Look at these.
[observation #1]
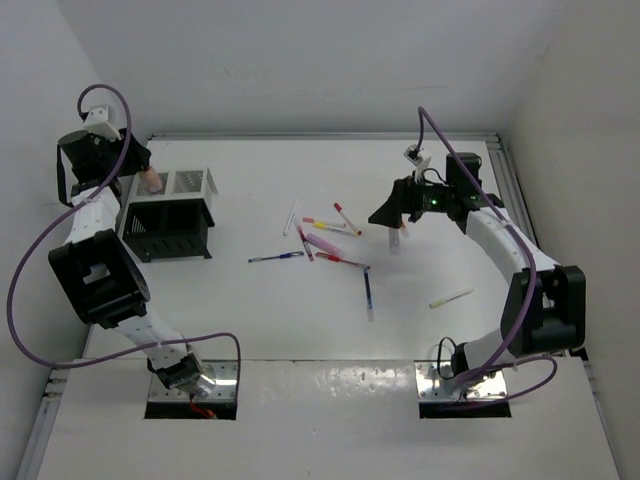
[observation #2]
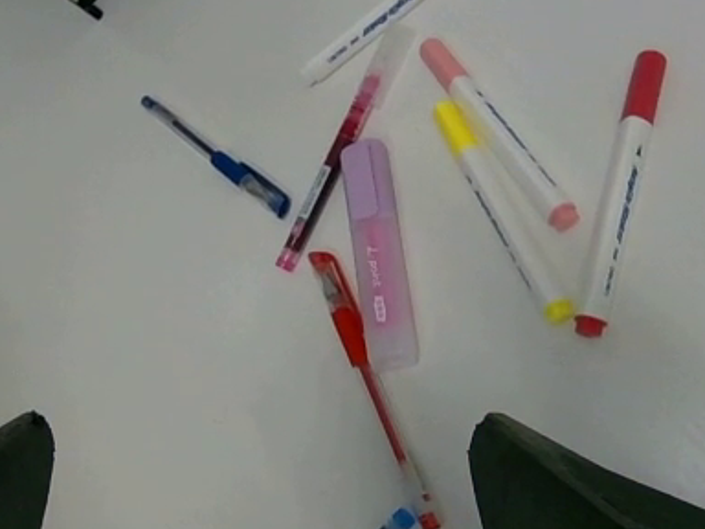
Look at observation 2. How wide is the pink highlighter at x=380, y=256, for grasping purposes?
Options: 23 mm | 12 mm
23 mm
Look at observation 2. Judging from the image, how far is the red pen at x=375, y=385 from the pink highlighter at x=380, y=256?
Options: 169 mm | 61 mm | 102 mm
61 mm
